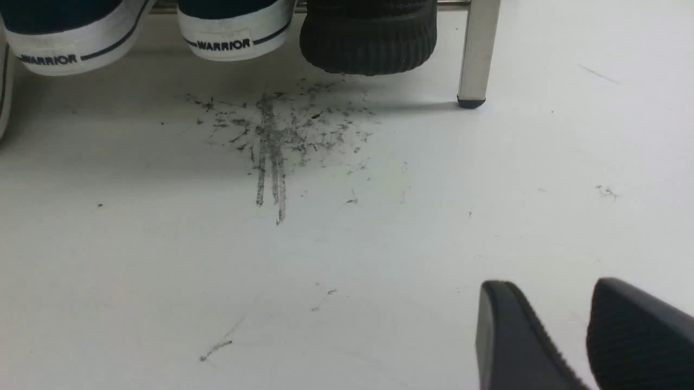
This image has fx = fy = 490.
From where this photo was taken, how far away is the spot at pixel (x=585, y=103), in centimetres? 37.5 centimetres or so.
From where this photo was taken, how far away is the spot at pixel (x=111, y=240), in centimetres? It's 30.8 centimetres away.
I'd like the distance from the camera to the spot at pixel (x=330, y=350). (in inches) Approximately 9.7 inches.
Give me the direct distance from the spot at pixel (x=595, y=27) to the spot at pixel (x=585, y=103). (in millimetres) I'd say 126 millimetres.
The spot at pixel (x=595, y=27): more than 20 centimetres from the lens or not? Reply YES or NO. YES
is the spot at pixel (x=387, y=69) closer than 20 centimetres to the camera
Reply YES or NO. NO
